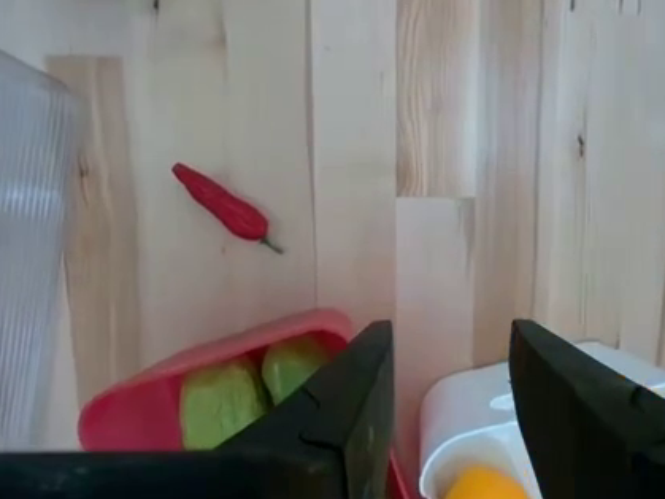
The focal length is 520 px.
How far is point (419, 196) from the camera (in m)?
0.28
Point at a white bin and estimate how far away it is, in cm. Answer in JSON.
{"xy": [468, 415], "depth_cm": 23.5}
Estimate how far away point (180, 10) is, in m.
0.26
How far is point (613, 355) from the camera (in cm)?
28.1
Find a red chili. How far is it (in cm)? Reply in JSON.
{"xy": [235, 213], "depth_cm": 27.3}
